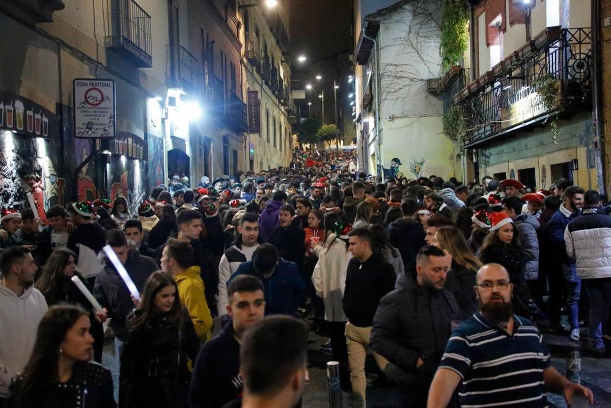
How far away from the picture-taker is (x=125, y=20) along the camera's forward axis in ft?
51.1

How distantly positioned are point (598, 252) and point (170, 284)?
5.22 m

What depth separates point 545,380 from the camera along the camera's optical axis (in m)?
3.43

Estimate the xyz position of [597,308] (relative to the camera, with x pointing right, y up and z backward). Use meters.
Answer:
(3.41, -1.22, -7.45)

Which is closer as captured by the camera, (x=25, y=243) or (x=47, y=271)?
(x=47, y=271)

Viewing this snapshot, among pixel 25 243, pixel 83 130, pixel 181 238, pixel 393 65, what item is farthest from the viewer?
pixel 393 65

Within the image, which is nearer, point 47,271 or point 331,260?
point 47,271

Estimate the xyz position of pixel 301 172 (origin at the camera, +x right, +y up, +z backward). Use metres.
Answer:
(-0.19, 1.58, -31.66)

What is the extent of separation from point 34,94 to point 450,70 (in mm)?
14307

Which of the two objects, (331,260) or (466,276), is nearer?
(466,276)

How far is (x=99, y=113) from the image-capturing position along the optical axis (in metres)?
12.4

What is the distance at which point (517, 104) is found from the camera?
14641 mm

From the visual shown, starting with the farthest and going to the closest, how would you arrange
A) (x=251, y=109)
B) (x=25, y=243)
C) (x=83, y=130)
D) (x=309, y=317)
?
(x=251, y=109)
(x=83, y=130)
(x=309, y=317)
(x=25, y=243)

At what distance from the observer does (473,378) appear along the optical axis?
10.9ft

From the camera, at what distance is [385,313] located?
418 cm

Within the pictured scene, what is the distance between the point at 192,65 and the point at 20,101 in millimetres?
13297

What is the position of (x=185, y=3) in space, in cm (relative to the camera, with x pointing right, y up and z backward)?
(-432, 719, -2288)

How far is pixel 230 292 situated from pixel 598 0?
32.9 ft

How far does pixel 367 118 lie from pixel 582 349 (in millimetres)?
26590

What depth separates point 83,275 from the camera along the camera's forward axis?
6.29 metres

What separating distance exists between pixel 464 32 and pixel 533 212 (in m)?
14.0

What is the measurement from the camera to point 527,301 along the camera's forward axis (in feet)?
19.1

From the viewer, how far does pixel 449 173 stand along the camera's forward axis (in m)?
24.9
